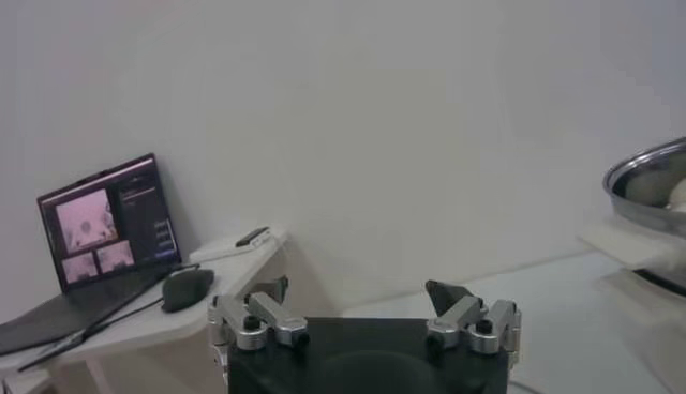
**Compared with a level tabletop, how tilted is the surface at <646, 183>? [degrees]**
77°.

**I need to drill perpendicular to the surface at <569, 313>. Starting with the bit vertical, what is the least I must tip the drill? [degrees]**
0°.

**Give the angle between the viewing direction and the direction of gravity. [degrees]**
79°.

